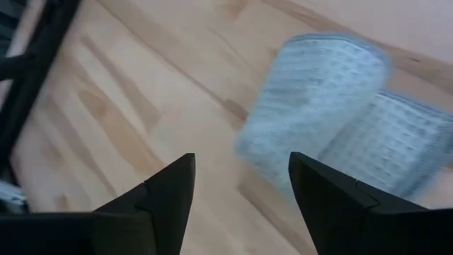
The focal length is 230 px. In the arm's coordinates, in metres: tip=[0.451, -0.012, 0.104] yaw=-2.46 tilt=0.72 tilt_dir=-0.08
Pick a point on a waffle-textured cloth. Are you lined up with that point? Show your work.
Waffle-textured cloth: pixel (328, 76)
Where the gripper would land if it went straight down: (273, 163)
Gap right in the picture ≈ 0.032 m
Gap up in the picture ≈ 0.050 m
Picture right, in the arm's axes = (cos(yaw), sin(yaw)) = (cos(-2.46), sin(-2.46)) = (-0.777, -0.630)
Picture up, in the arm's axes = (-sin(yaw), cos(yaw)) = (0.630, -0.777)
Move = gap right × picture right + gap up × picture up = 0.032 × (-0.777, -0.630) + 0.050 × (0.630, -0.777) = (0.007, -0.059) m
New position = tip + move = (0.451, -0.012) + (0.007, -0.059) = (0.458, -0.071) m
Distance to move = √(0.007² + (-0.059)²) = 0.059 m
Lined up (within 0.02 m)? 0.059 ≥ 0.02, so no
